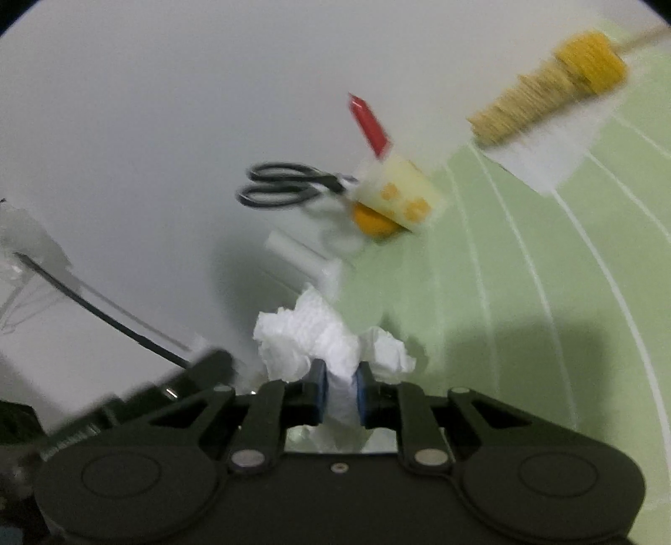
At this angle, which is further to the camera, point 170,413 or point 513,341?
point 513,341

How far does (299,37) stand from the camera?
0.246 m

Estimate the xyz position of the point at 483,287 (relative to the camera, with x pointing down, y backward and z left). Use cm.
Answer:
(-0.3, -18.6, -9.1)

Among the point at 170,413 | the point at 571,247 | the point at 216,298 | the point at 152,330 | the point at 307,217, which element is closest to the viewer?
the point at 170,413

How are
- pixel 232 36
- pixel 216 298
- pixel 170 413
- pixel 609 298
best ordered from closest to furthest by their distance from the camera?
pixel 170 413
pixel 609 298
pixel 232 36
pixel 216 298

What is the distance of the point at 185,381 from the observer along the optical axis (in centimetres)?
13.3

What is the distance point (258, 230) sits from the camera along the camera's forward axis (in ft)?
1.468

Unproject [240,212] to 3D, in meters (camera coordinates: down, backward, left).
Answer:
(-0.115, -0.429, 0.148)

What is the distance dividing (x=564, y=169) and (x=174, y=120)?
1.434 ft

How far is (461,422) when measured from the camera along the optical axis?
0.072 m

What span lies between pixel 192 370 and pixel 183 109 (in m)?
0.354

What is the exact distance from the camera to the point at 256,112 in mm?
317

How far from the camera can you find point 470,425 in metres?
0.067

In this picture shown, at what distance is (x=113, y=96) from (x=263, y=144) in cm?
27.0

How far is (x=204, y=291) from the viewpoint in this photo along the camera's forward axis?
0.575 m

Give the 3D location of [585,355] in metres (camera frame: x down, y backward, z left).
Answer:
(0.028, -0.102, -0.104)

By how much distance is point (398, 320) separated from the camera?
260mm

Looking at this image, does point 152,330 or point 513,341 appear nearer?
point 513,341

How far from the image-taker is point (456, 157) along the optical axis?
1.013 feet

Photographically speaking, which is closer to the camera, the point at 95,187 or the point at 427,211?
the point at 427,211

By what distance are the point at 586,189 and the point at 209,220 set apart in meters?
0.471

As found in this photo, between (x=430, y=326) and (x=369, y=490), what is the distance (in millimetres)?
178

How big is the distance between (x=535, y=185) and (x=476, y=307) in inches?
3.83
